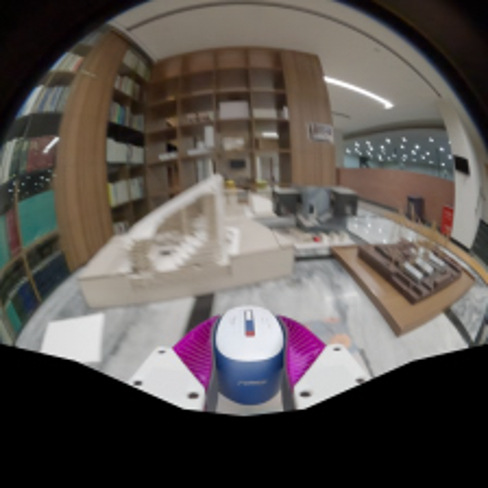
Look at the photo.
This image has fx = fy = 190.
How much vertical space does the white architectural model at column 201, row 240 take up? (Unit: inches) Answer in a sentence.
In this pose, the height of the white architectural model at column 201, row 240 is 9.0 inches.

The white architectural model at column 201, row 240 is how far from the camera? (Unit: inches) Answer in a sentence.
The white architectural model at column 201, row 240 sits 15.8 inches from the camera.

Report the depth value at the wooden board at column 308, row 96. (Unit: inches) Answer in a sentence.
Seen from the camera, the wooden board at column 308, row 96 lies at a depth of 85.9 inches.

